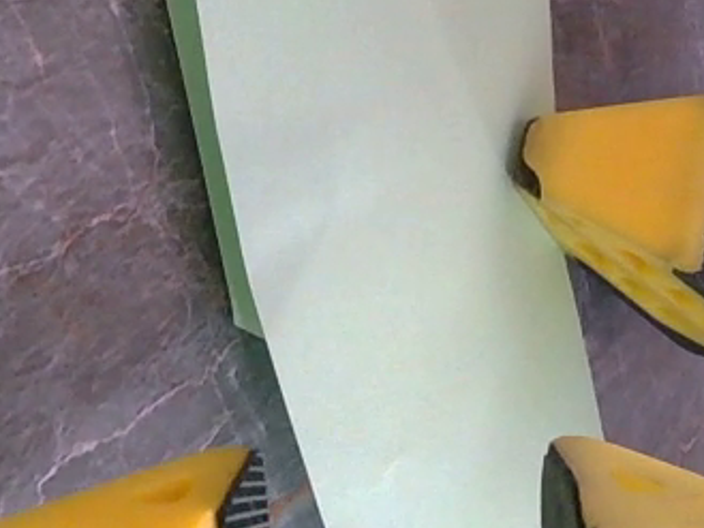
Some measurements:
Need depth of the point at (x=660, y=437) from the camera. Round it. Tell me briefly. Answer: 0.25 m.
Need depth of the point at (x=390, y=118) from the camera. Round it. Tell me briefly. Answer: 0.14 m.
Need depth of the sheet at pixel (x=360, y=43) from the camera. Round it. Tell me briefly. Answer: 0.13 m.
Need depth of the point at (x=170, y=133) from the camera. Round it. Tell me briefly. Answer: 0.11 m.
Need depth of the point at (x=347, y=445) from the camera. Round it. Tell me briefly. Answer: 0.15 m.
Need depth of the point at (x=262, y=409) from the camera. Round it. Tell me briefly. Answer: 0.13 m.
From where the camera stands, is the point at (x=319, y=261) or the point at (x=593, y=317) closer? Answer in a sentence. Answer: The point at (x=319, y=261) is nearer the lens.
